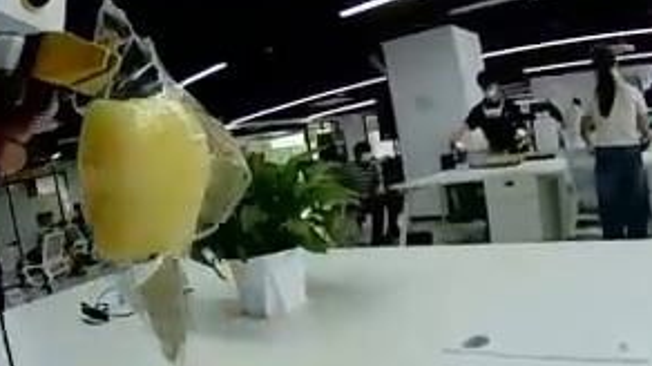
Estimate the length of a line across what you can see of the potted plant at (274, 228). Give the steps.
True size ~ 32.0 cm
Edges: (239, 295), (313, 158)
Apparent size = sqrt((313 - 239)**2 + (295 - 158)**2) = 156 px
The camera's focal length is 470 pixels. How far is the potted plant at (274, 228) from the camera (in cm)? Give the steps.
Distance from the camera = focal length * true size / apparent size = 470 * 32.0 / 156 = 96.4 cm
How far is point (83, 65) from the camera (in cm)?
20.3
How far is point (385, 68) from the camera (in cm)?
567.1
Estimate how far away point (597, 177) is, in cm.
235.5
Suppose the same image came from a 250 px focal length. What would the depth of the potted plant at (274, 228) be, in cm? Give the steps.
Distance from the camera = focal length * true size / apparent size = 250 * 32.0 / 156 = 51.3 cm
